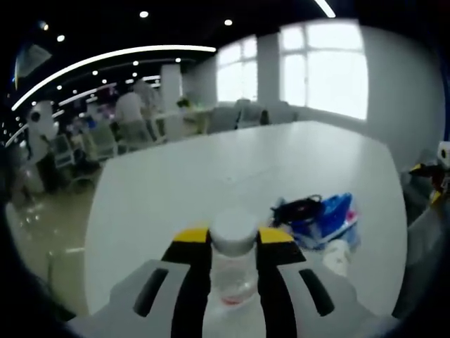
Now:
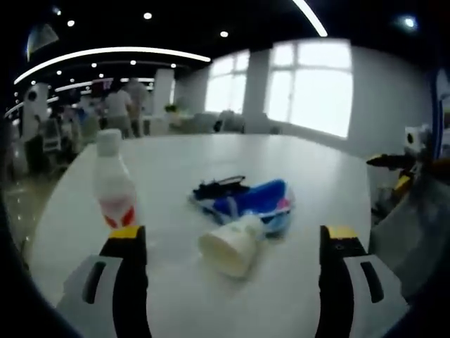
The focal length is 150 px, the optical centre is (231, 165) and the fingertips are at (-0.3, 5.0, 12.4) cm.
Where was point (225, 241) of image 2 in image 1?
[339, 275]
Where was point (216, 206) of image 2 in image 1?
[295, 230]
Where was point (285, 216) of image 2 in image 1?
[355, 227]
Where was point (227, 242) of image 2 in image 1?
[340, 276]
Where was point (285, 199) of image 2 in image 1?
[350, 210]
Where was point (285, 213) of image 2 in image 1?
[354, 224]
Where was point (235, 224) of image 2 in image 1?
[336, 255]
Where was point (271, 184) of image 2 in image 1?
[342, 200]
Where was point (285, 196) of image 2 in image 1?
[350, 207]
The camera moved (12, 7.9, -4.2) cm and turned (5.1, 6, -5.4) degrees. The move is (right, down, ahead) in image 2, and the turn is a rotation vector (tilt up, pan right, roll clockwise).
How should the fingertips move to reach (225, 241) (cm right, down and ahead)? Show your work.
Same point in image 1: (339, 275)
Lens distortion: too large to triangulate
Depth by eye ≈ 15.4 cm
Right of the camera ≈ -0.7 cm
Down from the camera ≈ 8.6 cm
Offset = (right, down, depth) − fingertips = (-0.7, 8.6, 15.4) − (-0.3, 5.0, 12.4) = (-0.4, 3.6, 3.0) cm
Between the fingers? no
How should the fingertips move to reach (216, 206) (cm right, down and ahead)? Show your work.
Same point in image 1: (295, 230)
Lens distortion: too large to triangulate
Depth by eye ≈ 29.6 cm
Right of the camera ≈ -3.1 cm
Down from the camera ≈ 8.4 cm
Offset = (right, down, depth) − fingertips = (-3.1, 8.4, 29.6) − (-0.3, 5.0, 12.4) = (-2.8, 3.4, 17.2) cm
Between the fingers? no
